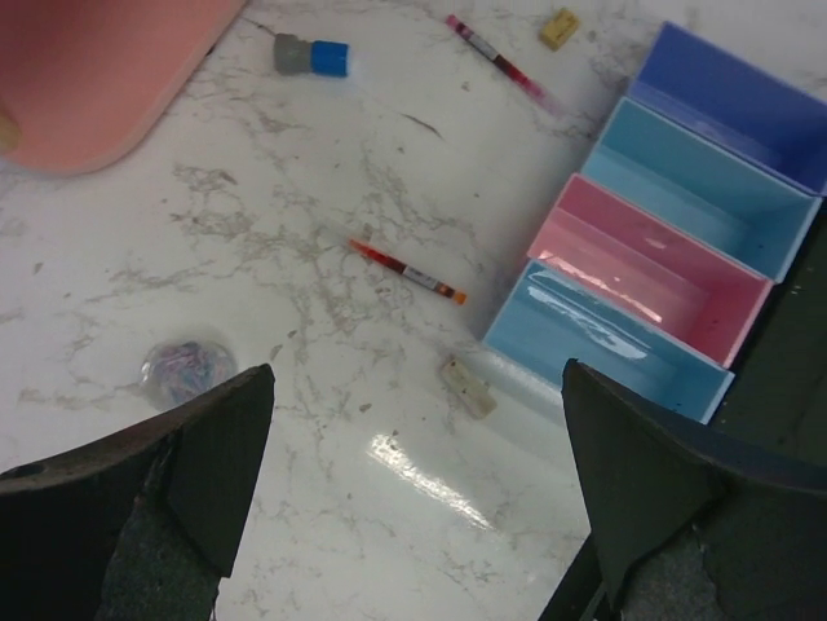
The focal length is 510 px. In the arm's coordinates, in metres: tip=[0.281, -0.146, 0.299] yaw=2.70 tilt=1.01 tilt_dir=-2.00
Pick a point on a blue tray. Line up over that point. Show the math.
Blue tray: pixel (549, 322)
Where the gripper would land: (424, 378)
Gap right in the image ~ 0.108 m
Gap up in the image ~ 0.047 m
Image right, in the arm's axes = (cos(yaw), sin(yaw)) = (cos(2.70), sin(2.70)) = (-0.904, 0.427)
Image up, in the arm's axes = (-sin(yaw), cos(yaw)) = (-0.427, -0.904)
Move = gap right * image right + gap up * image up = 0.108 * (-0.904, 0.427) + 0.047 * (-0.427, -0.904) = (-0.118, 0.004) m
Goal = tip + move = (0.281, -0.146) + (-0.118, 0.004) = (0.163, -0.142) m
Length of the move = sqrt((-0.118)**2 + 0.004**2) = 0.118 m
Lined up to begin with (within 0.02 m)? 0.118 >= 0.02, so no
